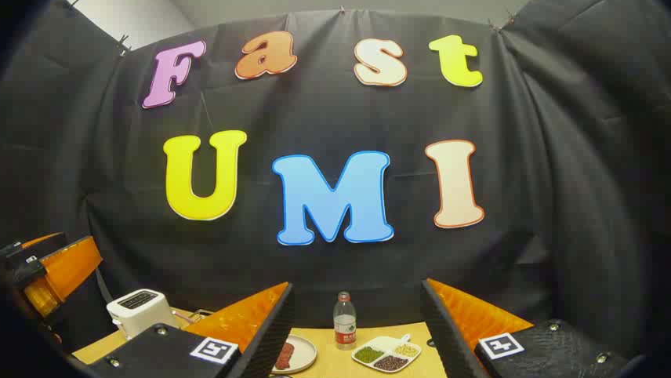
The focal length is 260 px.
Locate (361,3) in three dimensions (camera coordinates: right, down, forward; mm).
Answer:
(141, -1338, 1176)

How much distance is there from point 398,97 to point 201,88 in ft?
2.37

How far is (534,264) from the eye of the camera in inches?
24.26

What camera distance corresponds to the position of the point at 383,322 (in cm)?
70.3

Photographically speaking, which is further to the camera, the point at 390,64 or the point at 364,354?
the point at 390,64

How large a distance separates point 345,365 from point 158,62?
1.48m

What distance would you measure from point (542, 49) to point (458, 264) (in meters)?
1.02

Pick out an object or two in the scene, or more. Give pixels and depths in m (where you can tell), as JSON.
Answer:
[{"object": "white toaster", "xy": [137, 310]}, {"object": "bottle", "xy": [344, 321], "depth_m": 0.593}]

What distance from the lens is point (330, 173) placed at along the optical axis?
2.458ft

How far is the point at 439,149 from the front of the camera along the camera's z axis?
73.5cm

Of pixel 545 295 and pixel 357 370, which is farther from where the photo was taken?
pixel 545 295

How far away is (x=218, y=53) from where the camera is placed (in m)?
0.80

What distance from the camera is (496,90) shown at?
740mm

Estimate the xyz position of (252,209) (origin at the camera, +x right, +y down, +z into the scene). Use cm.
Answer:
(-25.6, 7.4, 74.4)

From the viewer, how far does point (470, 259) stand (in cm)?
69.3

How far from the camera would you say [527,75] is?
2.250 ft

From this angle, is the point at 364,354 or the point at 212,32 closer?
the point at 364,354

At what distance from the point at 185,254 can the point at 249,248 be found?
0.797ft
